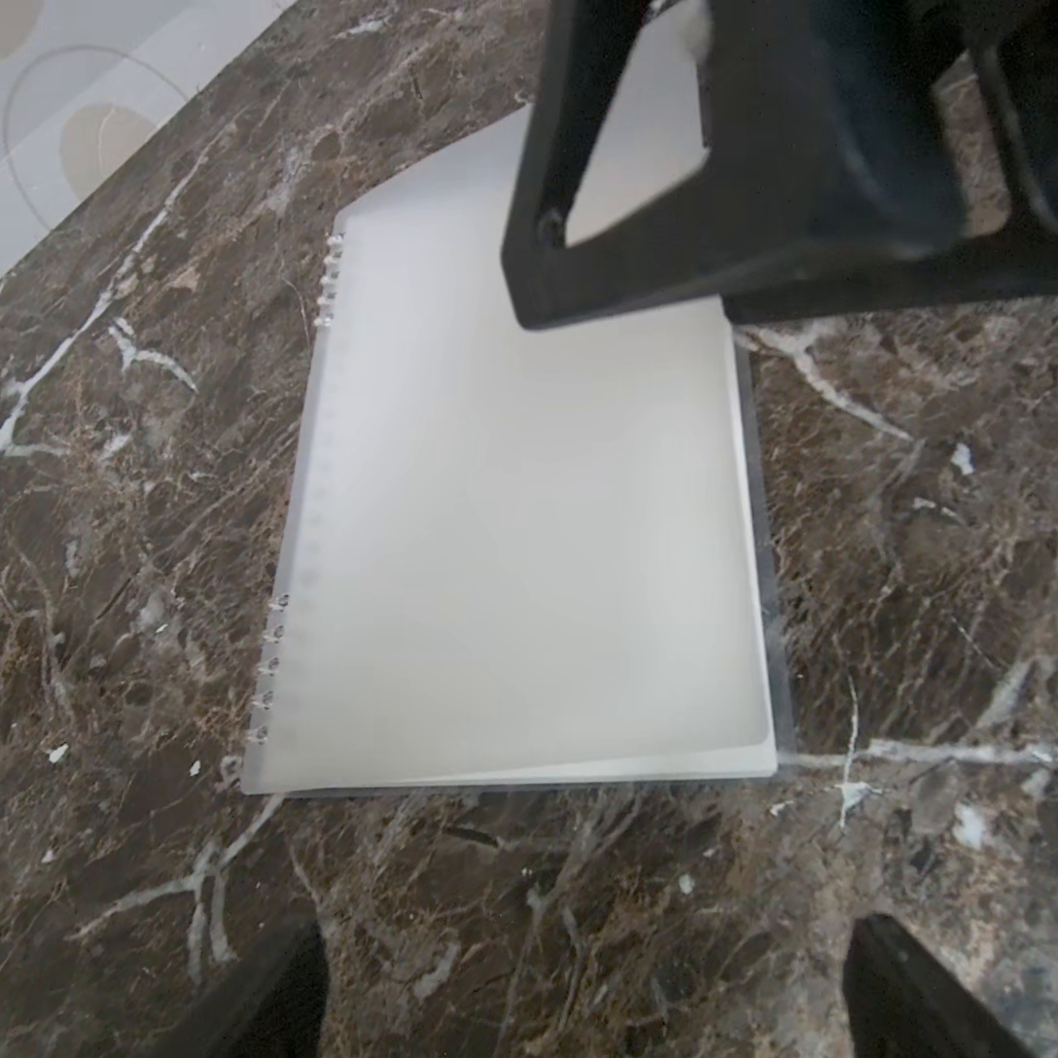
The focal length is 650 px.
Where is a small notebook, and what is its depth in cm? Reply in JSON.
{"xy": [516, 625], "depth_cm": 19.6}
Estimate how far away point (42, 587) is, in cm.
24.8
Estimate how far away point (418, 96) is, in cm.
30.0
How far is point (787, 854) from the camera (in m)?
0.160
